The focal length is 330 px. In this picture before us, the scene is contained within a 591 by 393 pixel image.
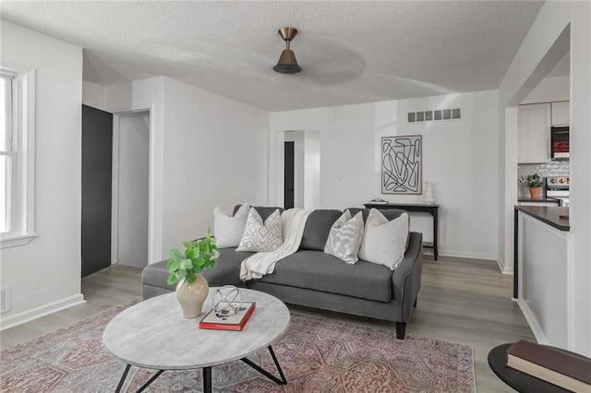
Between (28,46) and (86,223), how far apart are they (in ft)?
6.77

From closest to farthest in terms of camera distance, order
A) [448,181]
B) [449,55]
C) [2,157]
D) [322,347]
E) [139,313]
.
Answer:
[139,313] < [322,347] < [2,157] < [449,55] < [448,181]

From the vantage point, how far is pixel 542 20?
99.0 inches

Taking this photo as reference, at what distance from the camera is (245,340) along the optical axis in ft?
4.88

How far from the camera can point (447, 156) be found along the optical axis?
5.19 m

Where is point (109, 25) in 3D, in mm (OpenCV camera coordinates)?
(-1603, -1476, 2818)

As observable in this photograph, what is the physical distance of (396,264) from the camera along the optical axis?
258 centimetres

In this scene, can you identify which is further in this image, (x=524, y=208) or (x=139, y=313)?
(x=524, y=208)

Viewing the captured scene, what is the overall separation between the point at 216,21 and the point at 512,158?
3738 millimetres

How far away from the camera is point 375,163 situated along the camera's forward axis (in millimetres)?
5637

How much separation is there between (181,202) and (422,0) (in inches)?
139

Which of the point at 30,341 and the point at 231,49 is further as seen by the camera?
the point at 231,49

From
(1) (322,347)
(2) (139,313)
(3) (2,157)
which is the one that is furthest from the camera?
(3) (2,157)

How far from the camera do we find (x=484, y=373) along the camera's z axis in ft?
6.51

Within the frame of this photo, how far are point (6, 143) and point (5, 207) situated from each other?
1.77 ft

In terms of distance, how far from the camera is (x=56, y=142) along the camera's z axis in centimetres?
306

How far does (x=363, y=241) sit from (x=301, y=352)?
1.07 metres

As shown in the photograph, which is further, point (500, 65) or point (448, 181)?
point (448, 181)

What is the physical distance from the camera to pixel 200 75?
4129 mm

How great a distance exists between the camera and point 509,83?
3893 millimetres

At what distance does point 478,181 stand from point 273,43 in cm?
373

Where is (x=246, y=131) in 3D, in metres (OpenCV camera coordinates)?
(-0.88, -1.15, 5.80)

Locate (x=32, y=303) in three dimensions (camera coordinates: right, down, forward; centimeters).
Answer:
(-230, 94, 287)
